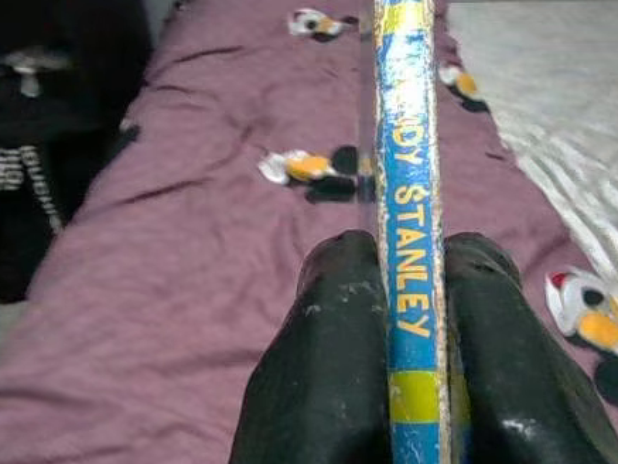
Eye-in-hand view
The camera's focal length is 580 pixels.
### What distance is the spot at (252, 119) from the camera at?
73.7 cm.

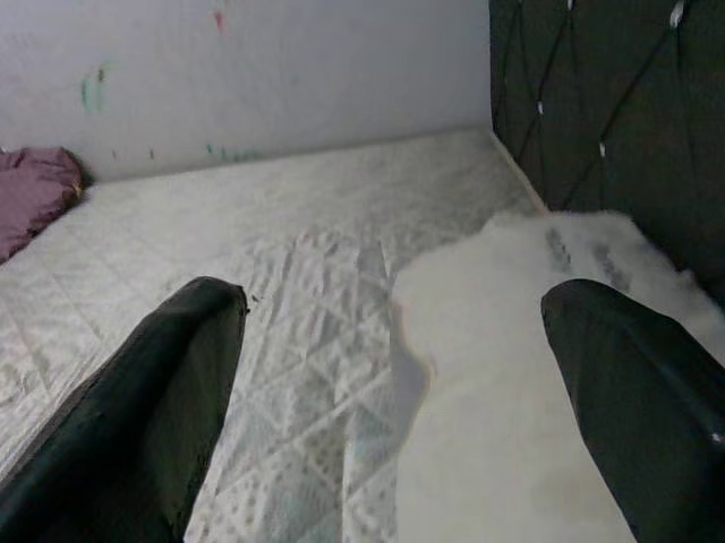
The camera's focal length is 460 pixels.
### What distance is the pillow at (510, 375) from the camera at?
35.6 cm.

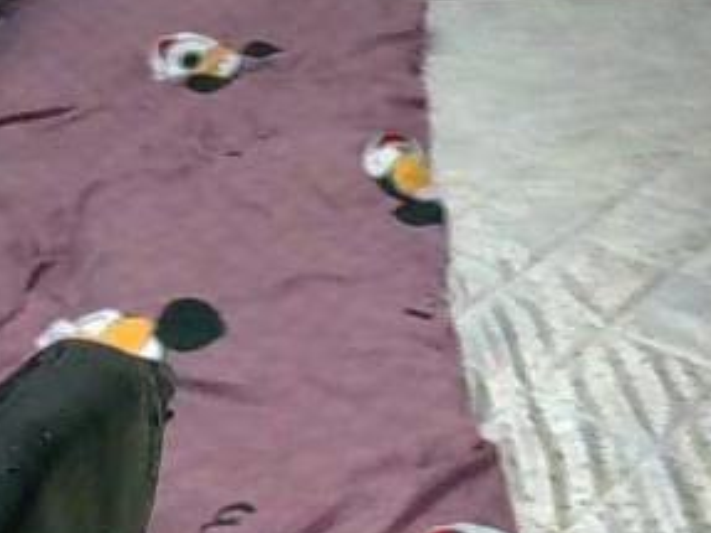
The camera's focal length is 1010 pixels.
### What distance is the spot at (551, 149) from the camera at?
94.8 cm.

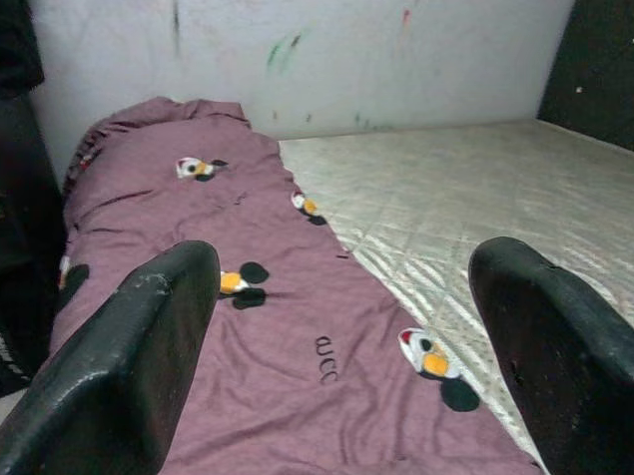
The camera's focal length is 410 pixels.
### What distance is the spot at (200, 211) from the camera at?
84.5 cm.

